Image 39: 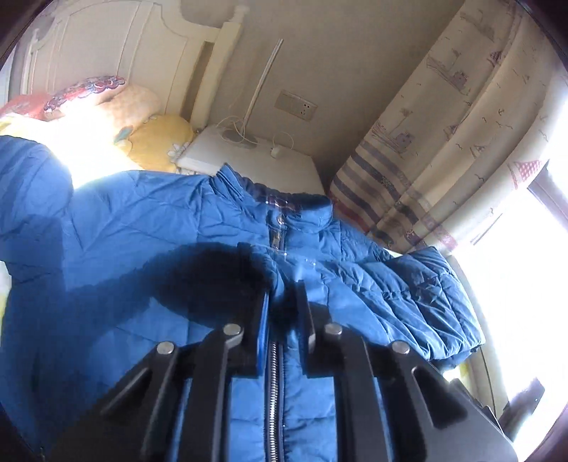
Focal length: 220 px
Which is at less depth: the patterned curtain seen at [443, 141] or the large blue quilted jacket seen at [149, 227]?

From the camera's viewpoint, the closer of the patterned curtain seen at [443, 141] and the large blue quilted jacket seen at [149, 227] is the large blue quilted jacket.

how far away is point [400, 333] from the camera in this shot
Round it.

The camera sees point [400, 333] at a depth of 7 inches.

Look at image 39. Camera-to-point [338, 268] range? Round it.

The range from the camera to point [338, 268] is 10 inches.

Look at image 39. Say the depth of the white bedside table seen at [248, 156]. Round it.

The camera sees the white bedside table seen at [248, 156] at a depth of 29 inches.

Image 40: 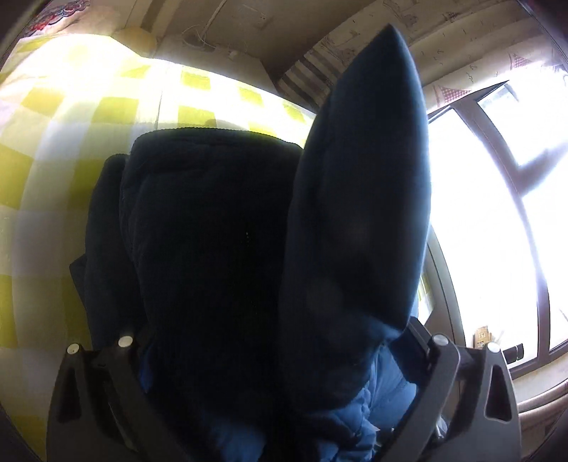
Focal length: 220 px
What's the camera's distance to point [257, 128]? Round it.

Relative to the camera, point [257, 128] sits at a depth of 12 inches.

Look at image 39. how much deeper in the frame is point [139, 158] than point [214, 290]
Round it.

From the camera, point [139, 158] is more distant than point [214, 290] by 14 inches.

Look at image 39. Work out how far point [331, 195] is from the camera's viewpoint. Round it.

As far as I can tell, point [331, 195] is 32 inches from the camera.

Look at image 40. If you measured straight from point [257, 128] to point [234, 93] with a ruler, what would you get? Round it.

Between point [257, 128] and point [234, 93], the distance is 4 inches.

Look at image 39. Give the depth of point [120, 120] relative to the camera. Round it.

Point [120, 120] sits 19 inches from the camera.

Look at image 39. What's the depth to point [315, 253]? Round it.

The camera's distance to point [315, 253] comes out to 11 inches.

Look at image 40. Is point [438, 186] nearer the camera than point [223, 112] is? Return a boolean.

False

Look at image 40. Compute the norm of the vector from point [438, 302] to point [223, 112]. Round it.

Measured point to point, point [438, 302] and point [223, 112] are 29 inches apart.

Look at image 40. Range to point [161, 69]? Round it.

Point [161, 69] appears at a camera distance of 9 inches.

